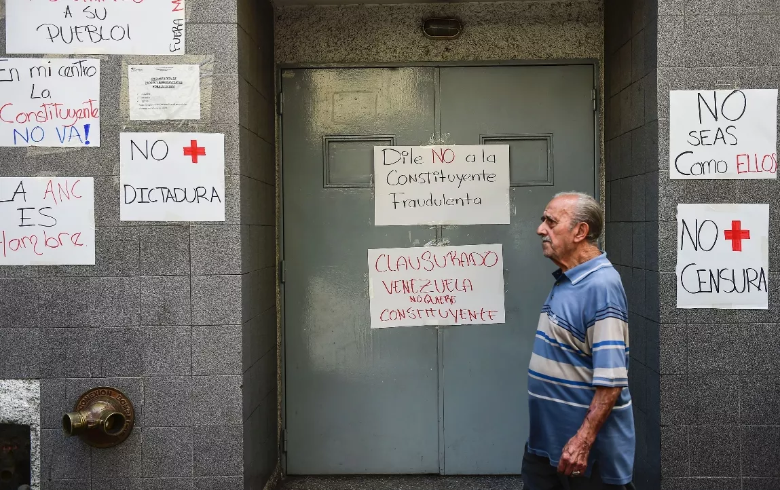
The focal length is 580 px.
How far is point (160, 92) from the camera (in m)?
3.023
